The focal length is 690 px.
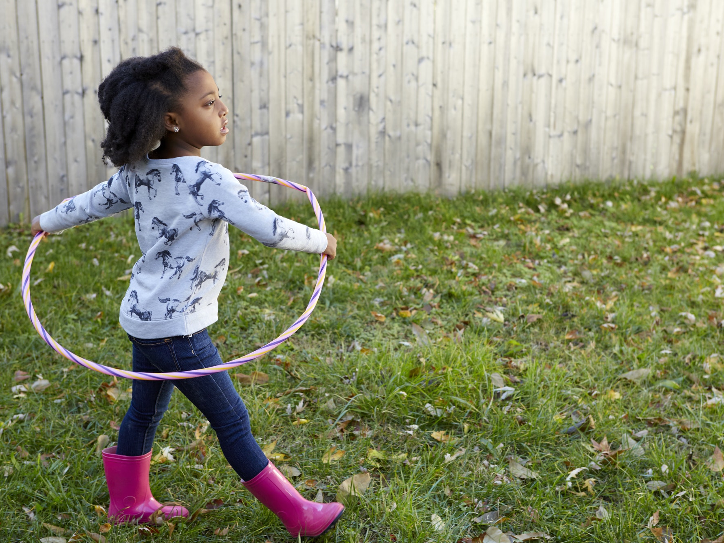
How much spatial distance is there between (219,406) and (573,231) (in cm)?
419

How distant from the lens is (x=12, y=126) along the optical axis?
5.25 meters

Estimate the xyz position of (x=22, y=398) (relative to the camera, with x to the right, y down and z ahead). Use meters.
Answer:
(-1.55, 0.58, 3.15)

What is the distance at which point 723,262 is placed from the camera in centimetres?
503

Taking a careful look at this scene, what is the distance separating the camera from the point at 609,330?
152 inches

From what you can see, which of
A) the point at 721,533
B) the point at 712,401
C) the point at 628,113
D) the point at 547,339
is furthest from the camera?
the point at 628,113

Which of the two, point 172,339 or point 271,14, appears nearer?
point 172,339

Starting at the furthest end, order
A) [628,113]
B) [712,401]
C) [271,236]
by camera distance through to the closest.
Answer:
[628,113]
[712,401]
[271,236]

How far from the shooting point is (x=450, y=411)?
117 inches

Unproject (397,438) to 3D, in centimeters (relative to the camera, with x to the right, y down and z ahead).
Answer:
(15, 70, 288)

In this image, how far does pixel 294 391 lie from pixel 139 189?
4.86 ft

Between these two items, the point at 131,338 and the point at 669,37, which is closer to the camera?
the point at 131,338

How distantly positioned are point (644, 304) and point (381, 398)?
205 cm

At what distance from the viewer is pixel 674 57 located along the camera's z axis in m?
7.27

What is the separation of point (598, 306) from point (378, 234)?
1789 millimetres

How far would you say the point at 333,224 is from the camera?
543cm

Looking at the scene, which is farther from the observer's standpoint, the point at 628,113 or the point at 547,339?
the point at 628,113

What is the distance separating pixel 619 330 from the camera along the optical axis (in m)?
3.88

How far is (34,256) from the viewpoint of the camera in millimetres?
4750

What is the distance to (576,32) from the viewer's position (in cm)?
671

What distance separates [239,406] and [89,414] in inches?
48.8

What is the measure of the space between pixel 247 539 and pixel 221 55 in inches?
168

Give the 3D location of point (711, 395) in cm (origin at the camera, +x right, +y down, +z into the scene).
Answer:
(165, 58, 322)
